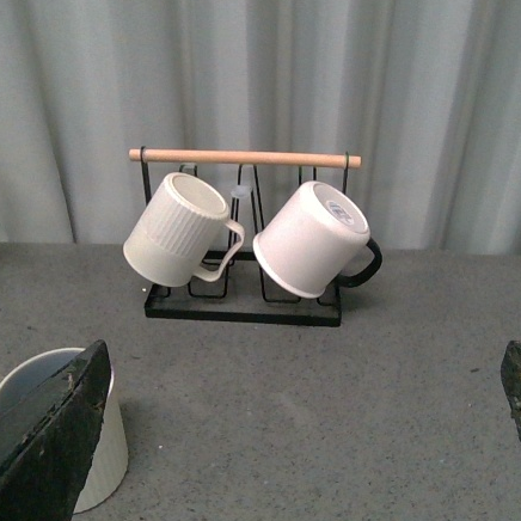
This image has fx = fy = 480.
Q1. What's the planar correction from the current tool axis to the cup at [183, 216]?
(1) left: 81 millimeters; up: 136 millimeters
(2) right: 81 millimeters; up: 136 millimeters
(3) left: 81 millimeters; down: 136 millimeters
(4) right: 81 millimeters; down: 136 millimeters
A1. 3

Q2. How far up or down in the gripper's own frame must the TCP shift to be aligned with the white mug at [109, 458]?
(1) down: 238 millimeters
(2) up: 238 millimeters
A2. 1

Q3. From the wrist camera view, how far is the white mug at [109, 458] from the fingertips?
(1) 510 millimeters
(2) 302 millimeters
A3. 2

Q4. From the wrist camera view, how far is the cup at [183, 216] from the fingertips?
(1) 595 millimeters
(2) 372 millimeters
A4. 2

